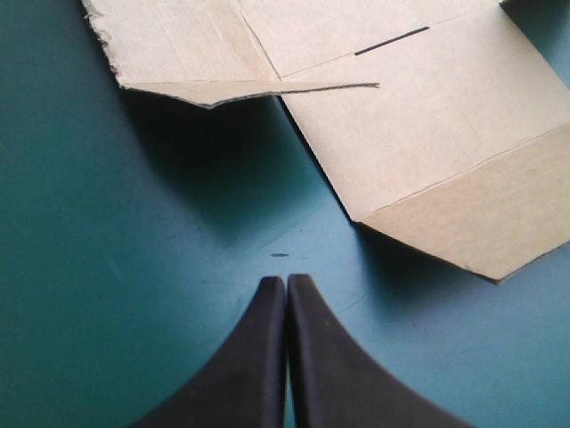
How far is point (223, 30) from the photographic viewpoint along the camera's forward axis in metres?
0.29

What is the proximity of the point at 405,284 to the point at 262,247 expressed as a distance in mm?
78

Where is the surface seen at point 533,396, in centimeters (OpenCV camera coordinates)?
(12.2, 9.8, 21.4)

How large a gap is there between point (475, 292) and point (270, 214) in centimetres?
11.6

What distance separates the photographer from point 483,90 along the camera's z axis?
28.8cm

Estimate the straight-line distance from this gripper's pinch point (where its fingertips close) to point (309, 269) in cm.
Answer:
11.4

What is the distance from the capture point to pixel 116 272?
0.740ft

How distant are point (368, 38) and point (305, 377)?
271mm

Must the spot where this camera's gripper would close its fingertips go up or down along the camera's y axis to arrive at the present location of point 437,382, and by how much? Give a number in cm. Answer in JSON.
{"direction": "down", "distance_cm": 6.1}

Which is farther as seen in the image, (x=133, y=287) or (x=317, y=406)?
(x=133, y=287)

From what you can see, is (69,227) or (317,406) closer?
(317,406)

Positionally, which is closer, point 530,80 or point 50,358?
point 50,358

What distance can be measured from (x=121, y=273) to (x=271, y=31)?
0.18 metres

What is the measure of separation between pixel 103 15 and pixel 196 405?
10.59 inches

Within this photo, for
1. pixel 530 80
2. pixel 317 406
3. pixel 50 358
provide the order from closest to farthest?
pixel 317 406, pixel 50 358, pixel 530 80

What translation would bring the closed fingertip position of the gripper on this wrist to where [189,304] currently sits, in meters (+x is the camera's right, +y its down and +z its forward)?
(-0.048, 0.025, 0.101)

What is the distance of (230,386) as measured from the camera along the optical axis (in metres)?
0.07

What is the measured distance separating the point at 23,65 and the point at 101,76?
4.8cm

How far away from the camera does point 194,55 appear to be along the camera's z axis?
0.890 ft

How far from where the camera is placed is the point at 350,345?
0.08 m

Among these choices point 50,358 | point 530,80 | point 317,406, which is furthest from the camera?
point 530,80

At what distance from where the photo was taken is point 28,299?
0.713 feet

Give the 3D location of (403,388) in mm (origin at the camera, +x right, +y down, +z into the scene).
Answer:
(19, 30, 68)

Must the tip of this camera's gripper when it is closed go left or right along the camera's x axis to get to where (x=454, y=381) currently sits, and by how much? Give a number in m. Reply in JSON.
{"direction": "right", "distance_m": 0.082}

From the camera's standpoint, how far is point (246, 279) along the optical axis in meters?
0.23

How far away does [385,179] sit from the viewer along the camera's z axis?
0.26 metres

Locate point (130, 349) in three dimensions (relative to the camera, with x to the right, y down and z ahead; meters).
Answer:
(-0.071, 0.074, 0.210)
